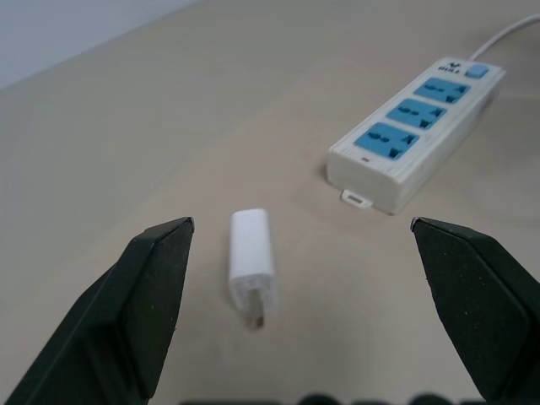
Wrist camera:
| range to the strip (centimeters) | 24 |
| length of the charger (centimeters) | 7 |
